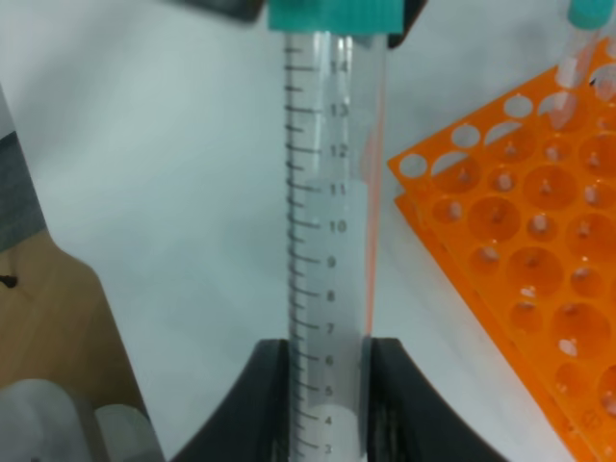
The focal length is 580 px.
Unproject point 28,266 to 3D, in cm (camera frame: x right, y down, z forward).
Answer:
(-53.7, 6.5, 112.8)

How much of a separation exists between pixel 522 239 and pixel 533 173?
0.04 meters

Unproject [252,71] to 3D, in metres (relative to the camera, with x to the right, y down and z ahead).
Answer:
(-0.043, -0.120, 0.440)

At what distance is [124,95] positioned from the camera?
0.46 meters

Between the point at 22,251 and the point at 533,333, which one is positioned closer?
the point at 533,333

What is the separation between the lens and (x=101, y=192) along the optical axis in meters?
0.43

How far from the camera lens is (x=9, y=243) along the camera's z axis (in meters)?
1.26

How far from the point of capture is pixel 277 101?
42.6cm

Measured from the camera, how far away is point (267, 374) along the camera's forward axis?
95 millimetres

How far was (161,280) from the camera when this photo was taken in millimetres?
390

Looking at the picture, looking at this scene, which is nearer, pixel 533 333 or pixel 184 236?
pixel 533 333

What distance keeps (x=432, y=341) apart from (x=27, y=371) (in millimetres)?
924

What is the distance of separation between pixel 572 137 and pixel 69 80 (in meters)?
0.38

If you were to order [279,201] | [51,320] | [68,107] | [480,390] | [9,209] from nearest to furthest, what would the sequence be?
[480,390]
[279,201]
[68,107]
[51,320]
[9,209]

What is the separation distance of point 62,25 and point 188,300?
0.28m

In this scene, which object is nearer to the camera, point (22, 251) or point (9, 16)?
point (9, 16)

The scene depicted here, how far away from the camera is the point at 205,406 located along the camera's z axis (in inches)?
13.83

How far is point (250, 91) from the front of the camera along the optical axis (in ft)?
1.42

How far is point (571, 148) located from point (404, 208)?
0.11 m

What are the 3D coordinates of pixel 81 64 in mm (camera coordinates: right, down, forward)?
(-185, -135, 478)

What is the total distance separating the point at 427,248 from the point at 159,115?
22.5cm

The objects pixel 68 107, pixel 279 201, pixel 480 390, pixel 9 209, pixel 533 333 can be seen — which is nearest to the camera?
pixel 533 333

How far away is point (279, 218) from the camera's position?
15.36 inches
